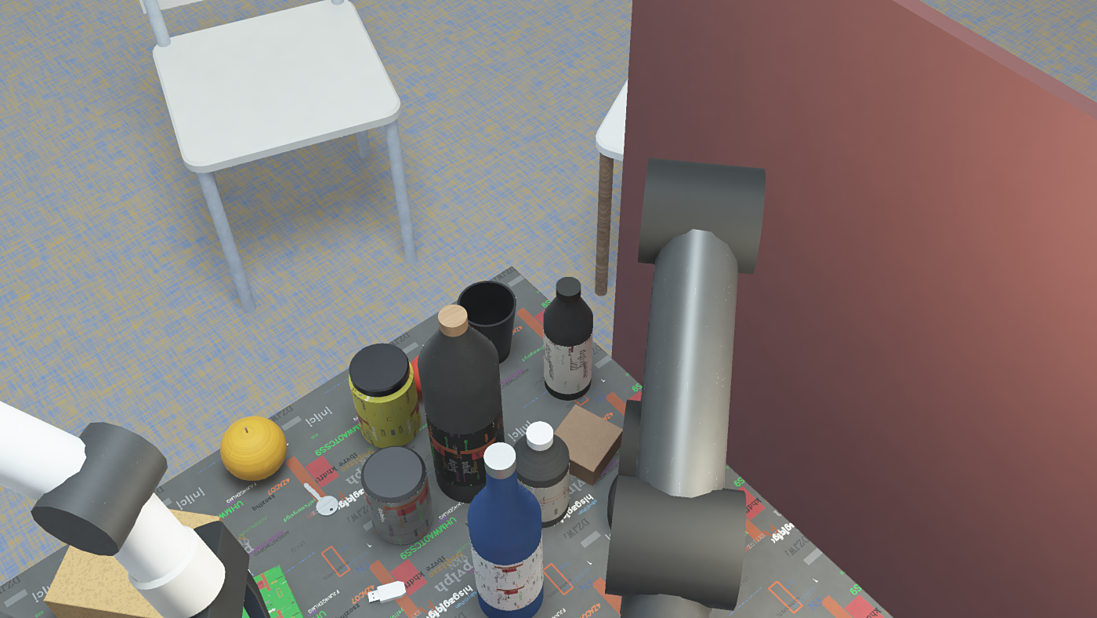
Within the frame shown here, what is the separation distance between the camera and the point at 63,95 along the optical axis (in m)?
2.999

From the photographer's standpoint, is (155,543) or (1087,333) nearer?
(155,543)

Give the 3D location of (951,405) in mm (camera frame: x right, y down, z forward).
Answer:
(485, 115, 1359)

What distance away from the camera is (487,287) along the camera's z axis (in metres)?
1.473

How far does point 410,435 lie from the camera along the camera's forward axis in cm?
141.7

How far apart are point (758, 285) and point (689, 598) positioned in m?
0.702

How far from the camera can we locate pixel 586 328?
4.489 ft

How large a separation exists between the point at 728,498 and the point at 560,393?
21.23 inches

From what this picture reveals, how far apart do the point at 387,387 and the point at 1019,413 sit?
0.722 metres

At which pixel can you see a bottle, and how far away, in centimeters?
[544,470], 126.5 centimeters

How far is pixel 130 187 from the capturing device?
2781 mm

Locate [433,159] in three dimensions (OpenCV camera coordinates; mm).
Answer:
(-288, -374, 2833)

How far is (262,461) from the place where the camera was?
135.2 cm

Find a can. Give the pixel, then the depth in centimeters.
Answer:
(397,495), 125.9 centimeters

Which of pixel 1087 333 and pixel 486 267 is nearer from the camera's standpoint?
pixel 1087 333

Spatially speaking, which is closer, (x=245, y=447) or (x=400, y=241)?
(x=245, y=447)

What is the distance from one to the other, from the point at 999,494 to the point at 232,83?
5.480 ft

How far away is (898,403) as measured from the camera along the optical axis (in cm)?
144.1

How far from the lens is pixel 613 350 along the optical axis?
2018mm
